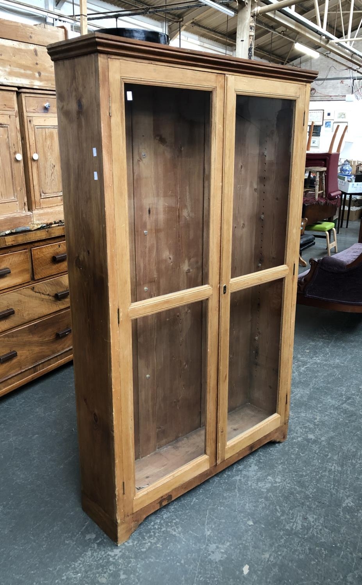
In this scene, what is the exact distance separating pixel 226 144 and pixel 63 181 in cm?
64

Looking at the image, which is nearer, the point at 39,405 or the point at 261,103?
the point at 261,103

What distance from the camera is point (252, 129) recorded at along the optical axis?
6.86 ft

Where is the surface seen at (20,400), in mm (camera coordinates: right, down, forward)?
(-989, 665, 2830)

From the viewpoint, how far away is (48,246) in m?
2.89

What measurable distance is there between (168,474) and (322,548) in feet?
2.18

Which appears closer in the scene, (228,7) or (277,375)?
(277,375)

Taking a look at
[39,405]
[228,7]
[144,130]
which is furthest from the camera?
[228,7]

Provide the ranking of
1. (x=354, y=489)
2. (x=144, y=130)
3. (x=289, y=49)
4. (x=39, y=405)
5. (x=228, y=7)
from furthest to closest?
(x=289, y=49), (x=228, y=7), (x=39, y=405), (x=354, y=489), (x=144, y=130)

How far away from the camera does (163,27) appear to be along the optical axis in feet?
30.5

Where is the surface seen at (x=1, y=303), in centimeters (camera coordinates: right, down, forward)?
(-104, 6, 266)

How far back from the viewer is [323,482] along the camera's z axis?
7.02 ft

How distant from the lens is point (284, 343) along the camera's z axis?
2.29 meters

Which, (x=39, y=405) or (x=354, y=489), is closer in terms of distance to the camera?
(x=354, y=489)

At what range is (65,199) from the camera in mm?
1693

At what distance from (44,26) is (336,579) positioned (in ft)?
10.6

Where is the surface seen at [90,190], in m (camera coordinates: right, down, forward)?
(-0.30, -0.34, 1.54)

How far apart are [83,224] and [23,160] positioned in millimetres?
1446

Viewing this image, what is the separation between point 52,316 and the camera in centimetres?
300

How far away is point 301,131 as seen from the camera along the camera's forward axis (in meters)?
2.06

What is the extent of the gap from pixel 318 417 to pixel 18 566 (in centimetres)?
172

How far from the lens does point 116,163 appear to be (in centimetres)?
147

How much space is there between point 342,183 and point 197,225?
23.2 ft
